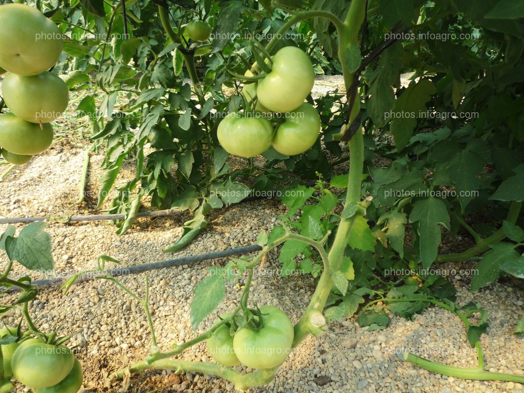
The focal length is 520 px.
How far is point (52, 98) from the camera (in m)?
0.577
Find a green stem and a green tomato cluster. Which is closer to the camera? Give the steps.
Green stem: pixel (184, 53), depth ≈ 102.8 cm
Green tomato cluster: pixel (279, 101), depth ≈ 54.2 cm
Compare the depths: 54.2 < 102.8
Closer: green tomato cluster
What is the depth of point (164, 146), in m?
1.123
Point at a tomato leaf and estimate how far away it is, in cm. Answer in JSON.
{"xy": [429, 226], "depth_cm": 81.7}
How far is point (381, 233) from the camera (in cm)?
93.9
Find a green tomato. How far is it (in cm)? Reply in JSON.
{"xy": [286, 80], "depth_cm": 53.2}
